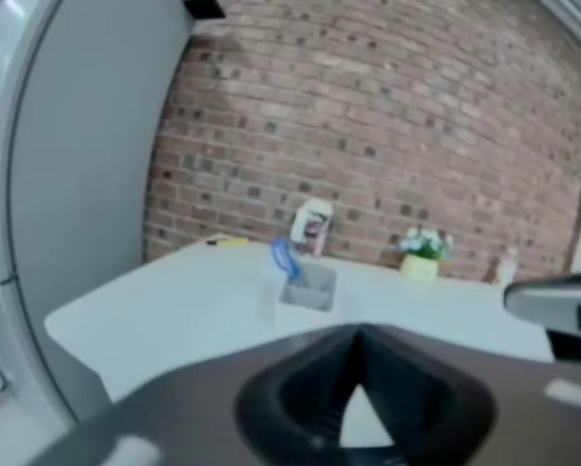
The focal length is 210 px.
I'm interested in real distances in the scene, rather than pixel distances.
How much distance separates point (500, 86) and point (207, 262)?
4.138 ft

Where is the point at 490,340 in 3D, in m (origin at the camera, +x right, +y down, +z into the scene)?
(0.396, 0.243, 0.299)

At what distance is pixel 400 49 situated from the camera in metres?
0.563

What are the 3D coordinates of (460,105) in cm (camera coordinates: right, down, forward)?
(61.9, -49.7, 56.4)

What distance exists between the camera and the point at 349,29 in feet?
1.907

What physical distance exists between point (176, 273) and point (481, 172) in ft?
3.406

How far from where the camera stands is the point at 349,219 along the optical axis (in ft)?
2.373

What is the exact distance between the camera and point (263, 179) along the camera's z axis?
741 millimetres

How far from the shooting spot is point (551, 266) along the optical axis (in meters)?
0.608

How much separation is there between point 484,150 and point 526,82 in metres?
0.490

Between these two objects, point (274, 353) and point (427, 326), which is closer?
point (274, 353)

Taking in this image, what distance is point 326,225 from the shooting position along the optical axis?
2.151ft

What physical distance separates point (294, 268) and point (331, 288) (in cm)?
7.4

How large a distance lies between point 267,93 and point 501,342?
97.8 centimetres

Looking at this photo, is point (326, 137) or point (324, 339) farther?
point (326, 137)

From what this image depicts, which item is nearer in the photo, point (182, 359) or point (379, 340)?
point (379, 340)

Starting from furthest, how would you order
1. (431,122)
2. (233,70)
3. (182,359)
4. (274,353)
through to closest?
(233,70), (431,122), (182,359), (274,353)

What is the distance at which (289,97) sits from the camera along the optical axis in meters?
0.672

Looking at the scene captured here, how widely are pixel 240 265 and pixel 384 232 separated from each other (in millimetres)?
490

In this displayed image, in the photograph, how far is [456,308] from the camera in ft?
1.469

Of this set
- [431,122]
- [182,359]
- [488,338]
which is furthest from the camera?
[431,122]

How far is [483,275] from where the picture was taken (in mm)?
683

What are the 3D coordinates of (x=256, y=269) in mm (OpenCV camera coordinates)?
(-87, 91, 555)
